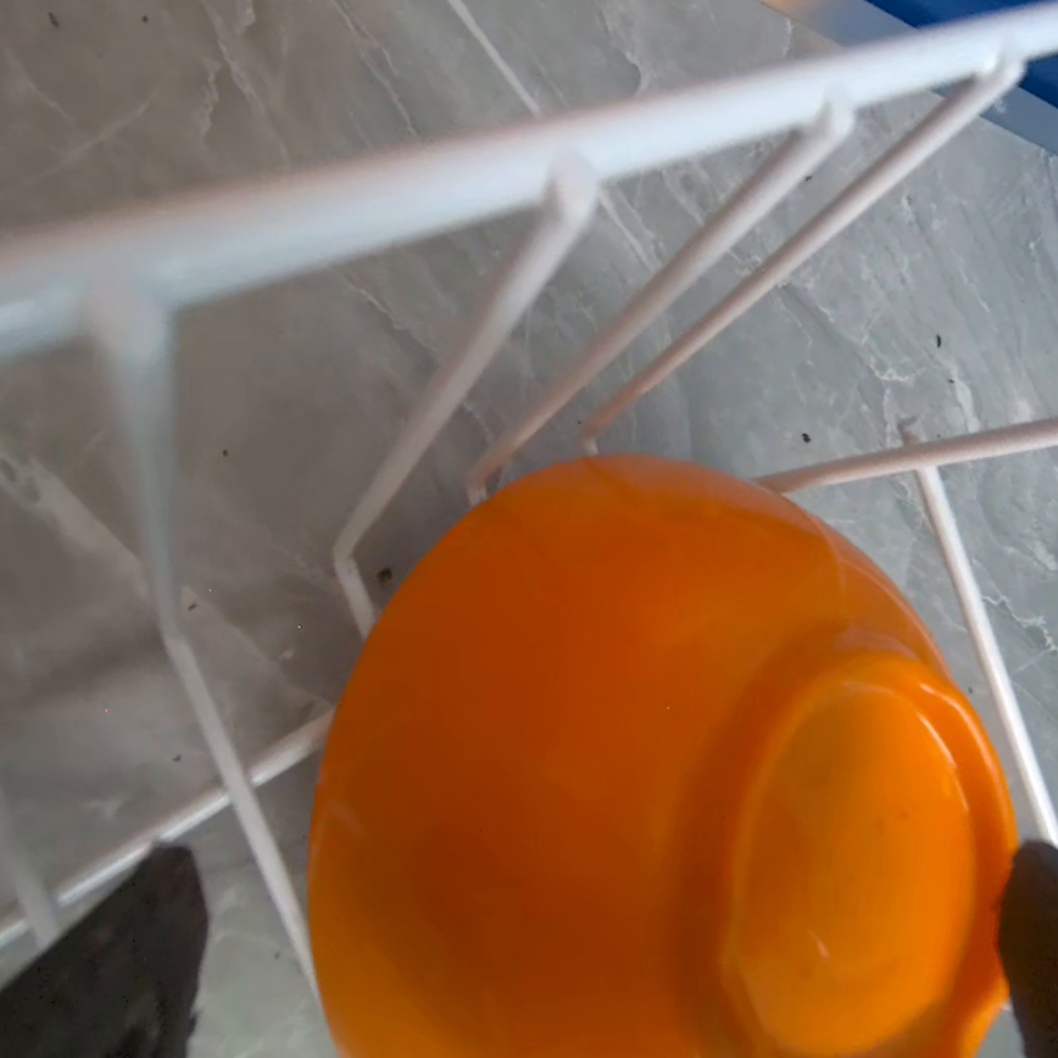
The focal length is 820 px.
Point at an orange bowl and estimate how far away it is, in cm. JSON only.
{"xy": [667, 812], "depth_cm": 9.7}
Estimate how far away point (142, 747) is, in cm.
13.3
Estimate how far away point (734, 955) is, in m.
0.095
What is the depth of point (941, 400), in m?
0.255
